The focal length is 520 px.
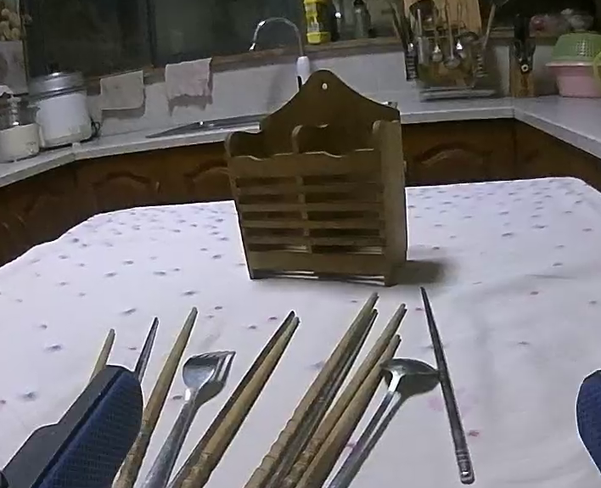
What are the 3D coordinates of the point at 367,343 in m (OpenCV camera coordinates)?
(0.045, 0.068, 0.352)

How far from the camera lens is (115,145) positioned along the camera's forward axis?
1645 millimetres

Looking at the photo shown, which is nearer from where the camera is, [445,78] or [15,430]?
[15,430]

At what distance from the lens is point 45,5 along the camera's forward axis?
2.244m

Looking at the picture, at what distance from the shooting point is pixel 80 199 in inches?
66.86

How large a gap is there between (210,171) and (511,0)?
139.5 cm

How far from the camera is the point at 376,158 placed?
0.410m

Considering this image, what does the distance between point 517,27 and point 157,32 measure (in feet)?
5.123

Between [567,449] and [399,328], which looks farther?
[399,328]

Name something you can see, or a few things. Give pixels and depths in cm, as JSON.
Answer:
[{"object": "metal fork", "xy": [165, 460], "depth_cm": 25.4}, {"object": "metal spoon", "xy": [353, 463], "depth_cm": 23.8}, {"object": "wooden utensil holder", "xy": [318, 198], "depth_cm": 44.6}]

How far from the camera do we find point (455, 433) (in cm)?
24.5

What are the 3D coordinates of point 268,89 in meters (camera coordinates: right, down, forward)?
(-0.133, -0.607, 2.007)

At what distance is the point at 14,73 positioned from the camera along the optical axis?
7.180ft

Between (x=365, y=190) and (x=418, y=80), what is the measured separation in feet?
4.765

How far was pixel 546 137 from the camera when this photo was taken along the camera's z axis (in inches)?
41.44

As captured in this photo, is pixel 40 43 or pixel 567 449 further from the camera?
pixel 40 43

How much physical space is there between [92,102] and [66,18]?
549 millimetres

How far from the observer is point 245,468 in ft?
0.800
